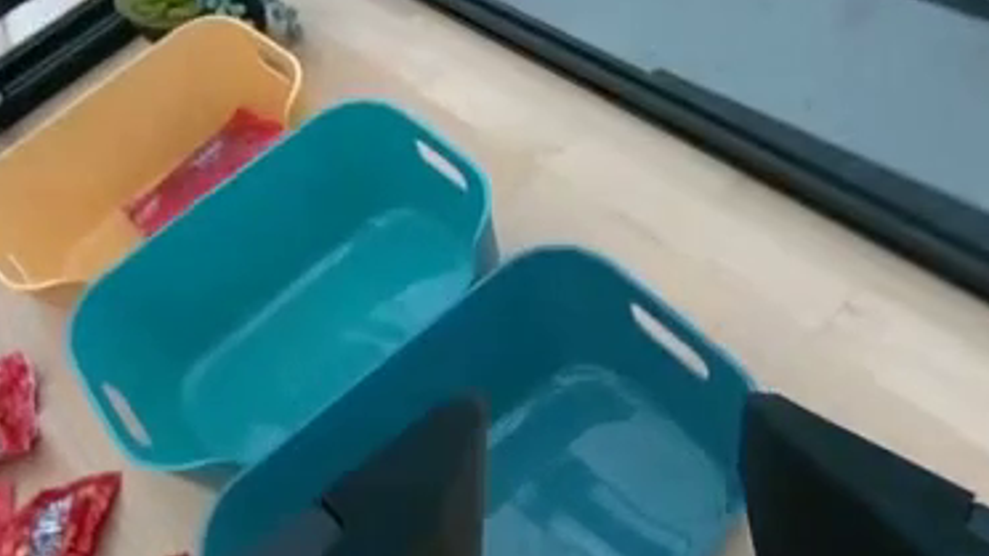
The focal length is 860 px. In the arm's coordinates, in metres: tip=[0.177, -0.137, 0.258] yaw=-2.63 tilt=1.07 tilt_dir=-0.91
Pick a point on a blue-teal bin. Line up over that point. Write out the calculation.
Blue-teal bin: at (253, 309)
Spot straight below the gripper: below the picture
Offset right in the picture ≈ -0.247 m
Offset up in the picture ≈ 0.243 m
Picture right, in the arm's axes = (cos(yaw), sin(yaw)) = (cos(-2.63), sin(-2.63)) = (-0.872, -0.490)
Picture up, in the arm's axes = (-sin(yaw), cos(yaw)) = (0.490, -0.872)
Move = offset right * picture right + offset up * picture up = -0.247 * (-0.872, -0.490) + 0.243 * (0.490, -0.872) = (0.334, -0.091) m
New position = tip + move = (0.177, -0.137) + (0.334, -0.091) = (0.511, -0.228) m
Distance to move = sqrt(0.334^2 + (-0.091)^2) = 0.346 m
Lined up already (within 0.02 m)? 0.346 >= 0.02, so no
